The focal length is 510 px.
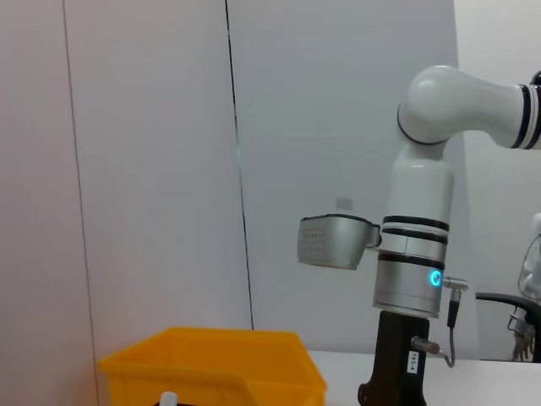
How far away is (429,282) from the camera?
488 millimetres

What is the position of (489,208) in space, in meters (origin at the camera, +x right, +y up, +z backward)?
(1.072, -0.017, -2.481)

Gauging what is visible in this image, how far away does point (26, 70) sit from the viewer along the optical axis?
57.3 cm

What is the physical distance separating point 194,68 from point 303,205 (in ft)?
1.017

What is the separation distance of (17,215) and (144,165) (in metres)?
0.226

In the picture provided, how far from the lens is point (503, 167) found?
245.7 cm

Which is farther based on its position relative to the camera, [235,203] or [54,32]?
[235,203]

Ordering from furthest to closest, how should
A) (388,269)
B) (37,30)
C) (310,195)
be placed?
(310,195) > (37,30) > (388,269)

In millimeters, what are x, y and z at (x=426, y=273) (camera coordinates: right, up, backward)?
(153, -65, -488)

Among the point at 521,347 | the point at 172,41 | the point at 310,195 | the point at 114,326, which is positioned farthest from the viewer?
the point at 521,347

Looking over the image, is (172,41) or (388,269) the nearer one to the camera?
(388,269)

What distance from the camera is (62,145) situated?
23.93 inches

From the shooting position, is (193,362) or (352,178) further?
(352,178)

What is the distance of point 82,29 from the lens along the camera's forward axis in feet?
2.145

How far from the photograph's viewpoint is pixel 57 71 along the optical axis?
612 millimetres

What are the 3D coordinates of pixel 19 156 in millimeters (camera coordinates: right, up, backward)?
(-261, 51, -555)

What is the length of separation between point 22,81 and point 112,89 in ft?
0.474

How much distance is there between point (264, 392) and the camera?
62.3cm

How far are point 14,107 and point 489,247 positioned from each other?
2367 mm

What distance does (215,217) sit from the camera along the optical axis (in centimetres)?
90.7

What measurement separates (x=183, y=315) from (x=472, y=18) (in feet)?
7.446

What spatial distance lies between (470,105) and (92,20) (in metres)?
0.479

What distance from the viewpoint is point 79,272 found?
0.615 meters
